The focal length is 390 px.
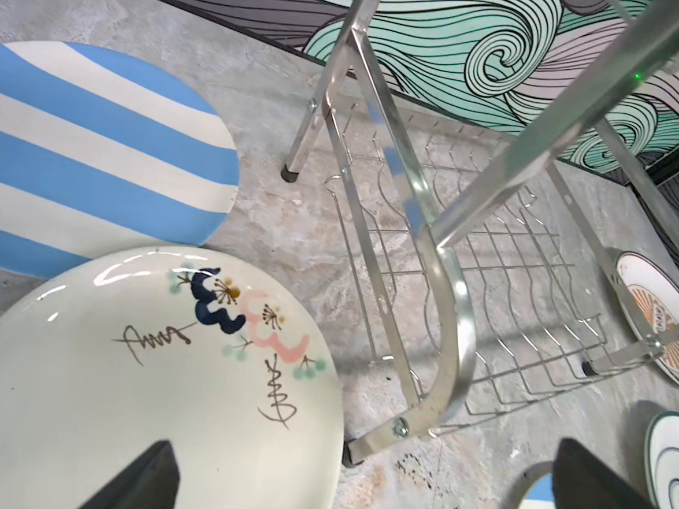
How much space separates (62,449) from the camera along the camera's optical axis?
21.0 centimetres

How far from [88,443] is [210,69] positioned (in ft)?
1.04

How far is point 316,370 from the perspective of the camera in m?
0.27

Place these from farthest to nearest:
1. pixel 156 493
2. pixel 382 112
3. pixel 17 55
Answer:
pixel 17 55 > pixel 382 112 > pixel 156 493

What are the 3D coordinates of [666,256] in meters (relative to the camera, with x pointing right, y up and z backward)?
(0.599, -0.003, -0.672)

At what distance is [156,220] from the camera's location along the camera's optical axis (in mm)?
288

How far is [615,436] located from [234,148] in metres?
0.46

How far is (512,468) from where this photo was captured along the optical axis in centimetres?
32.4

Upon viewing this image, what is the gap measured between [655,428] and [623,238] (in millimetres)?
344

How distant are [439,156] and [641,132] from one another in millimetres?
491

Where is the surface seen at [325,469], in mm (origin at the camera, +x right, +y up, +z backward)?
(-8, -122, -247)

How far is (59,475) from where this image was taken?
0.20 m

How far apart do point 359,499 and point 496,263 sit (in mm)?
285

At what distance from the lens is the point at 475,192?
0.524 ft

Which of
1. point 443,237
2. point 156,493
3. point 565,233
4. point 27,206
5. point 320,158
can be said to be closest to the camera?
point 156,493

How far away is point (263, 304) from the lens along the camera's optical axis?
28.2 centimetres

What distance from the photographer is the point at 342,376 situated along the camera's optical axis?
298 millimetres

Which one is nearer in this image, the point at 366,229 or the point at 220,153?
the point at 366,229

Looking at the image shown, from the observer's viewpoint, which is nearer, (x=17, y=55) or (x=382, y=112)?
(x=382, y=112)

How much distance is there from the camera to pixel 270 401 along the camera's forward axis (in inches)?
10.26

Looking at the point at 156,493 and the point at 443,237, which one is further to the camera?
the point at 443,237

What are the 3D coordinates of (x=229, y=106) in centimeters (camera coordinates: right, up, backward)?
(-10.5, 13.5, -37.9)

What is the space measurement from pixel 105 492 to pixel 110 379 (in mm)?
174
